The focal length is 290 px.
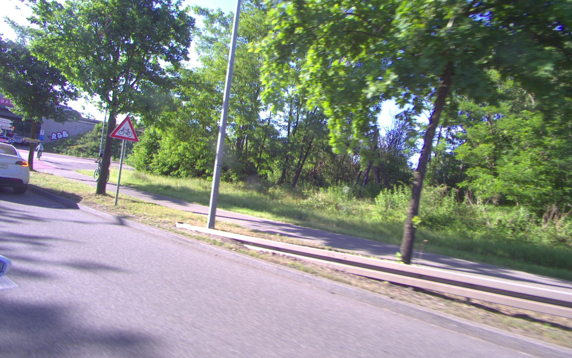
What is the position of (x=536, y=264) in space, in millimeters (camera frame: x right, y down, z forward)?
(6761, 2022, 7971)

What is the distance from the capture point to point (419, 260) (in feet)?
22.6

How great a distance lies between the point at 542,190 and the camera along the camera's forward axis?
10.6 metres

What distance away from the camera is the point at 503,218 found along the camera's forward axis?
11.2m

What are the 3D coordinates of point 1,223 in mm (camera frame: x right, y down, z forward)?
(-5932, 720, 6093)

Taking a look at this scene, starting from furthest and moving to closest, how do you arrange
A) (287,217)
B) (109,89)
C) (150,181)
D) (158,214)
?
(150,181), (287,217), (109,89), (158,214)

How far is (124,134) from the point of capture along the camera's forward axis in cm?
915

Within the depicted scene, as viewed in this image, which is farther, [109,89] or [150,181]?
[150,181]

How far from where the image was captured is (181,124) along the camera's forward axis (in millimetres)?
20401

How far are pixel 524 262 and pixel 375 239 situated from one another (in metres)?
3.84

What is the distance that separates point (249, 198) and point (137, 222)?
28.6 ft

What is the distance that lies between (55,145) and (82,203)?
55387mm

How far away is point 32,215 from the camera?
729 cm

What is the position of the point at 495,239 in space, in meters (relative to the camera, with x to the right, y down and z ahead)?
(7.21, 1.75, 10.18)

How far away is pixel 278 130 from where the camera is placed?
83.7ft

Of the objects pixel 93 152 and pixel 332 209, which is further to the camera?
pixel 93 152

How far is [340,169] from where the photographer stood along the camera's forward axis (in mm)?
28826

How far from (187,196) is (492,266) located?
12653 mm

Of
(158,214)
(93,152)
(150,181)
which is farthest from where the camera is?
(93,152)

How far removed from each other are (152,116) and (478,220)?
12055mm

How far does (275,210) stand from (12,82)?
49.2ft

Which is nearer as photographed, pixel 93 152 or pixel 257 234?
pixel 257 234

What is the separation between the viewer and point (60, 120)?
1689 centimetres
